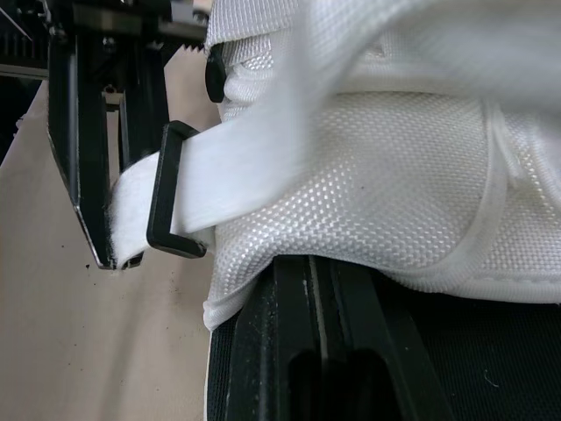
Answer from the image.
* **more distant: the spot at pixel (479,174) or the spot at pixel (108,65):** the spot at pixel (108,65)
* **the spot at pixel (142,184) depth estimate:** 3.5 in
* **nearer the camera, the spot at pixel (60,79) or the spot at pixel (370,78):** the spot at pixel (370,78)
